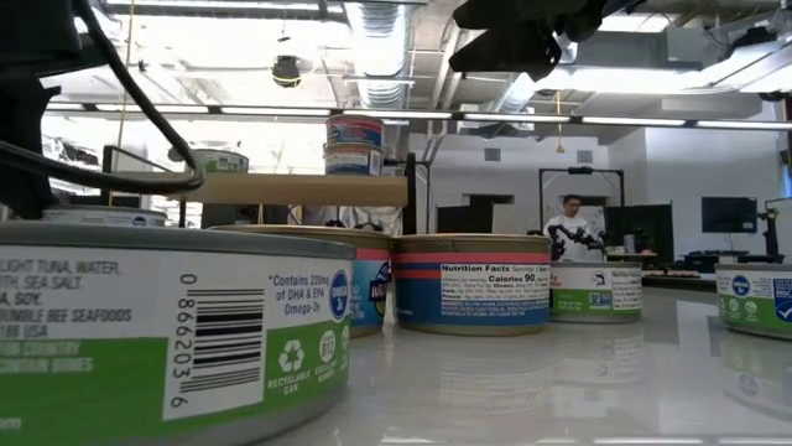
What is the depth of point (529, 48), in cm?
32.2
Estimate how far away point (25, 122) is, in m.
0.241
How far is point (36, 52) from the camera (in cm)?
19.5
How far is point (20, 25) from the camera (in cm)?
18.5
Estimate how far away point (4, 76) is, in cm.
23.9
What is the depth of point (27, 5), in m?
0.186
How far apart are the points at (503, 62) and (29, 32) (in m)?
0.290
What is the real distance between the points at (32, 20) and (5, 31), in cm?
1.4
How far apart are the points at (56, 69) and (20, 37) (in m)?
0.103
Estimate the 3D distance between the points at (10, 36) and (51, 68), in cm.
10.4
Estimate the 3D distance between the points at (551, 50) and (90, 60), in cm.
34.3
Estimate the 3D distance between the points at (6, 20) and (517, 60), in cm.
30.6
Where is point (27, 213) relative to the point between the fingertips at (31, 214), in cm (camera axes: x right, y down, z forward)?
0.4, -0.1, -0.7
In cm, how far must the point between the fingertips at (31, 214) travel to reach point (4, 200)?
1.9
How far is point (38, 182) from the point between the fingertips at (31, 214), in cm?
2.2
